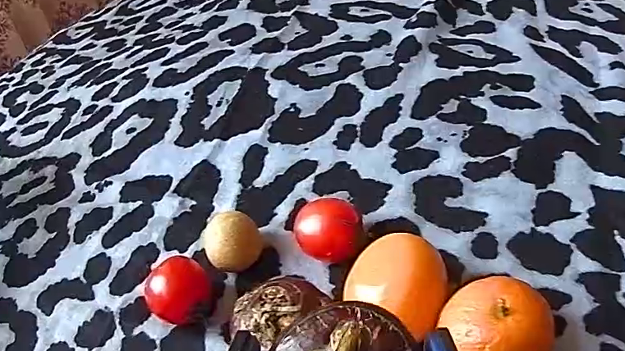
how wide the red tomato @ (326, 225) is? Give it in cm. The red tomato @ (326, 225) measures 2.9 centimeters across.
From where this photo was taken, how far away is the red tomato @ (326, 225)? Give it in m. The z-distance from the camera to the red tomato @ (326, 225) is 0.207 meters.
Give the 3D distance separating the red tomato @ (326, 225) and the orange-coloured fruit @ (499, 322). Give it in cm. The real-world distance between the red tomato @ (326, 225) and the orange-coloured fruit @ (499, 322) is approximately 8.5 centimeters.
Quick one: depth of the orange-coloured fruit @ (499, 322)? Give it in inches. The orange-coloured fruit @ (499, 322) appears at a camera distance of 5.8 inches.
